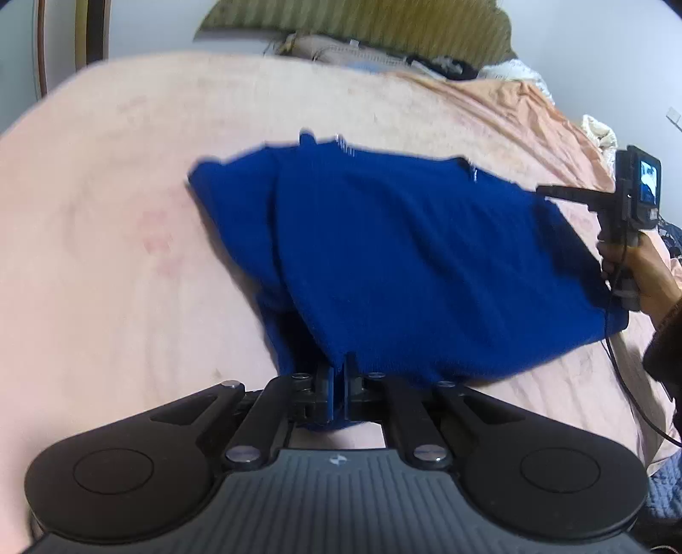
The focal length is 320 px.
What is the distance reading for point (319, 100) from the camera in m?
0.410

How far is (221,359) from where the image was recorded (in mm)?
150

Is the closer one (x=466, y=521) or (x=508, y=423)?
(x=466, y=521)

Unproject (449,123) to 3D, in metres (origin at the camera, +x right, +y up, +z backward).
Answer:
(0.208, 0.297, -0.509)

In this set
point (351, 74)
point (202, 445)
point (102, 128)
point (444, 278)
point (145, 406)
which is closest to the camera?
point (202, 445)

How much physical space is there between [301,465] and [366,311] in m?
0.121

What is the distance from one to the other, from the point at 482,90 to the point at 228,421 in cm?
99.1

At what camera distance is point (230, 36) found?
38.68 inches

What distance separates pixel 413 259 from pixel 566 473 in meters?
0.180

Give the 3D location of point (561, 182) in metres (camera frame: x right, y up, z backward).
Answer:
(0.468, 0.211, -0.516)

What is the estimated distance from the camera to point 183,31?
868 mm

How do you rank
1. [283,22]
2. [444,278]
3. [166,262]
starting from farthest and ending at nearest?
1. [283,22]
2. [444,278]
3. [166,262]

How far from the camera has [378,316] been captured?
17.3 centimetres

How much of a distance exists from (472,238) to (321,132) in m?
0.208

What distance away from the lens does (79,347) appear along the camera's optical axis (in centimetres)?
12.6

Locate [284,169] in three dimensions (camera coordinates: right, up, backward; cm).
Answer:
(-4.2, 9.3, -24.6)

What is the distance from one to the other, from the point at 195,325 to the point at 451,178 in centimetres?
31.7

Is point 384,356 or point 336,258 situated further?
point 336,258

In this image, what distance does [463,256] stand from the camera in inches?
9.31

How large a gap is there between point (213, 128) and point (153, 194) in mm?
127

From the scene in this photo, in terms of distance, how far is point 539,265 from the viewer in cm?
27.4

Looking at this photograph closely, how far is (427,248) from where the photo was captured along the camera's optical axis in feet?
0.726
